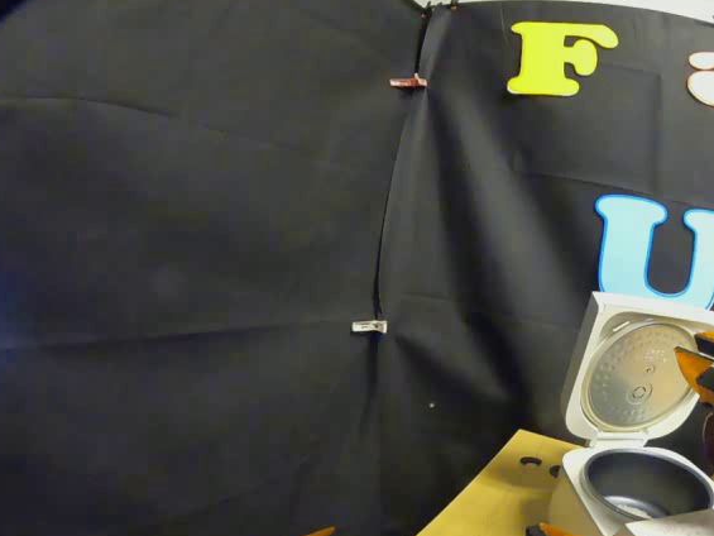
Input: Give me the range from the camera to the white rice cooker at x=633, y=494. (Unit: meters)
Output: ~0.418 m
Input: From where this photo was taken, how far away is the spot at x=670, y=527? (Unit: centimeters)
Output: ~22.8 cm
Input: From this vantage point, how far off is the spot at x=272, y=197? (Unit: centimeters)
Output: ~74.8 cm
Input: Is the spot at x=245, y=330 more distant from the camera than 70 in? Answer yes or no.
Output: no
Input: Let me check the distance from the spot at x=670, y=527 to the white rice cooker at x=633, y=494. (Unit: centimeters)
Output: ~24.5 cm
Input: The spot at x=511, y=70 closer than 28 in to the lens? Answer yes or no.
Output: no
